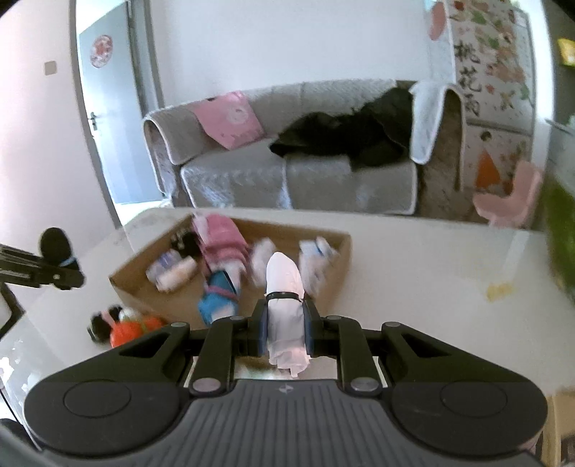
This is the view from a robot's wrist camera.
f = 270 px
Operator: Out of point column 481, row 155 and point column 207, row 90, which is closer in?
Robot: point column 481, row 155
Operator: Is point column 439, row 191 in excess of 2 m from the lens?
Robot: nope
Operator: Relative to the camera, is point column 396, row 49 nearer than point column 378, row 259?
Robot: nope
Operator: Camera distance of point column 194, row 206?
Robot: 1.47 m
